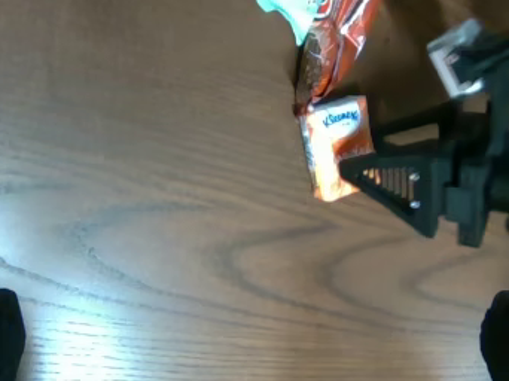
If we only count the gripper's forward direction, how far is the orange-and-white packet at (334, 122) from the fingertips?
Approx. 270 mm.

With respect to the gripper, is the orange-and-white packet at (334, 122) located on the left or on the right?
Right.

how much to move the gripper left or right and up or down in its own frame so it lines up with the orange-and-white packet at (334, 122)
Right 64 mm, then down 74 mm.

